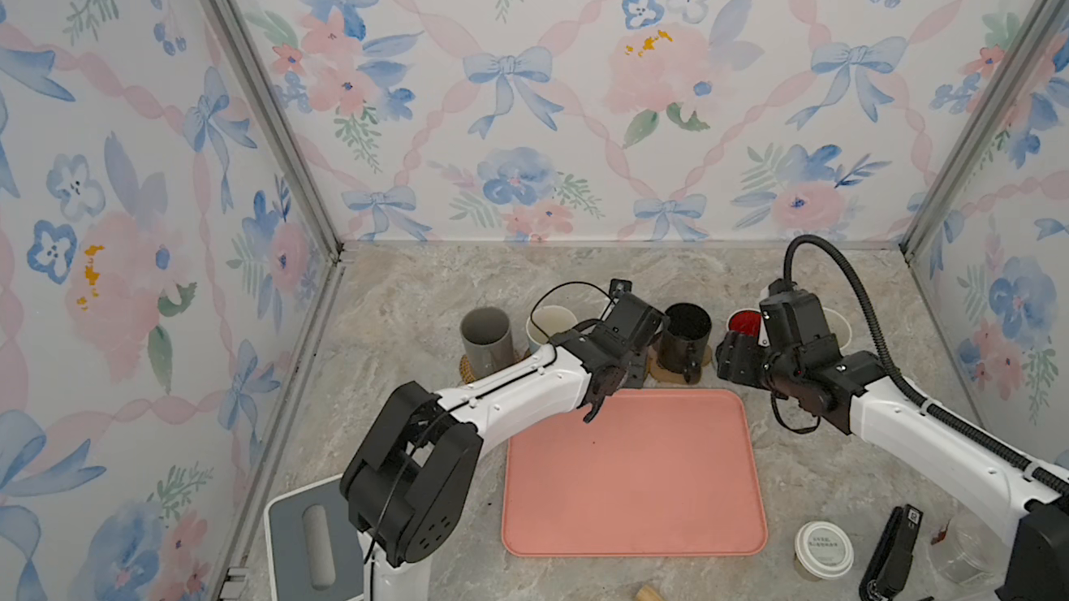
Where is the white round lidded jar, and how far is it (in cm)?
(824, 550), 79.2 cm
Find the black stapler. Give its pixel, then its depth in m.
(886, 575), 0.795 m
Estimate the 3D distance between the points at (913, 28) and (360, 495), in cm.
99.7
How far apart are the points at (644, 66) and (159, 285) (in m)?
0.758
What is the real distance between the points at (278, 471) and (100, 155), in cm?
51.2
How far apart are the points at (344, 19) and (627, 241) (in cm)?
63.8
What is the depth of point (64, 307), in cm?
61.4
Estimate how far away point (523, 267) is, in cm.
120.0
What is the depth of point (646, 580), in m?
0.832
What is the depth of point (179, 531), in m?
0.799
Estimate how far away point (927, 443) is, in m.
0.530
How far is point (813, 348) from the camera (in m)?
0.670
